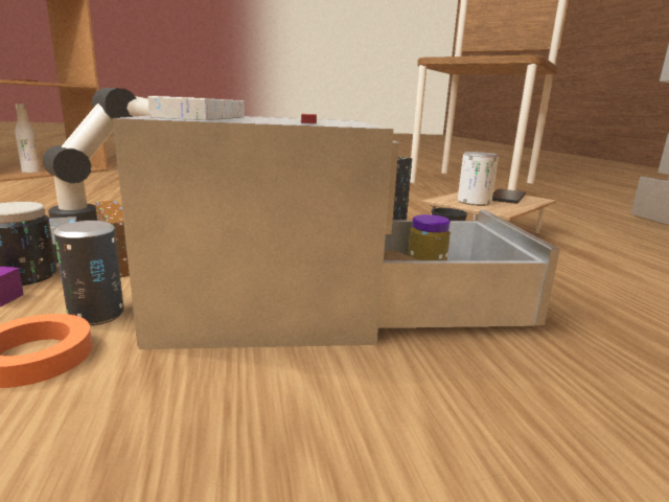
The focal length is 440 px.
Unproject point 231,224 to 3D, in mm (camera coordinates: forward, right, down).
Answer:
(478, -111, -29)

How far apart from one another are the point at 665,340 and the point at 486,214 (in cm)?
29.3

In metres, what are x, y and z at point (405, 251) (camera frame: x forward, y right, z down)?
(0.750, 0.119, 0.001)

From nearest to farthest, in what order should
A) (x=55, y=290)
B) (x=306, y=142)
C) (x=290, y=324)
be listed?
(x=306, y=142) → (x=290, y=324) → (x=55, y=290)

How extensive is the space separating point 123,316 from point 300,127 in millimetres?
351

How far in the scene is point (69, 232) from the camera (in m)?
0.522

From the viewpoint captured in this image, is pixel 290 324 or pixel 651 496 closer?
pixel 651 496

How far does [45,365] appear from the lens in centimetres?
44.6

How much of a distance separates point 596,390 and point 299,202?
374 millimetres

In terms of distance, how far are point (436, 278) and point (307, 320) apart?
0.544ft

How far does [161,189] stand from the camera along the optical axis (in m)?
0.459

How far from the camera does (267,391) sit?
1.467 ft

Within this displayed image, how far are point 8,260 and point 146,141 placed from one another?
0.373 m

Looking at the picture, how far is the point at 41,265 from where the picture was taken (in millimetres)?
676

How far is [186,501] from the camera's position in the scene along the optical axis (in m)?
0.321

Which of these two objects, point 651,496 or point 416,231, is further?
point 416,231

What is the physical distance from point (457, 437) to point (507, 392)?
0.325 ft

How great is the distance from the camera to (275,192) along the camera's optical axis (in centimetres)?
47.3

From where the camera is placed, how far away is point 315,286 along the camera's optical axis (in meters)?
0.511

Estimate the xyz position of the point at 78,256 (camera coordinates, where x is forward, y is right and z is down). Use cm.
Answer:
(52.7, -30.3, 0.7)

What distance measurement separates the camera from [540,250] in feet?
1.872

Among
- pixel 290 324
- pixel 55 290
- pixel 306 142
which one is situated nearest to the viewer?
pixel 306 142
